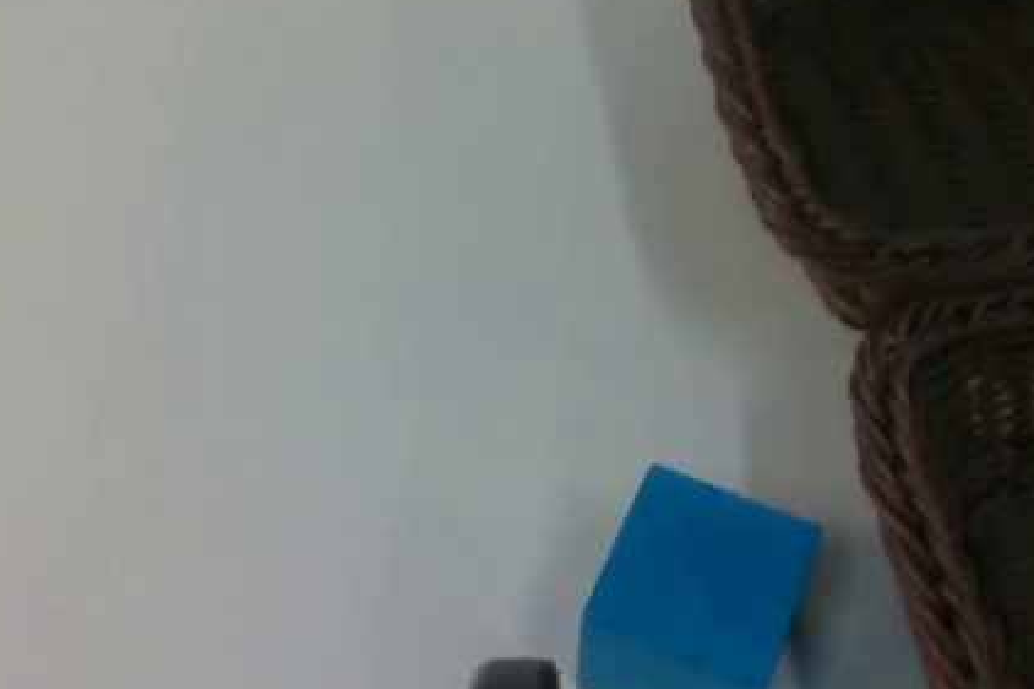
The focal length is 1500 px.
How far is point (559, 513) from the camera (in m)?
0.443
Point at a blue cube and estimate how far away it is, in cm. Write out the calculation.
Pixel: (701, 606)
Opposite edges: (600, 571), (787, 643)
Size in pixels = sqrt((787 - 600)**2 + (643 - 571)**2) = 200 px
Real size ~ 5.0 cm
Distance = focal length * real size / size in pixels = 1500 * 5.0 / 200 = 37.5 cm
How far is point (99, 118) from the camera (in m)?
0.520
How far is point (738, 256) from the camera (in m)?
0.499
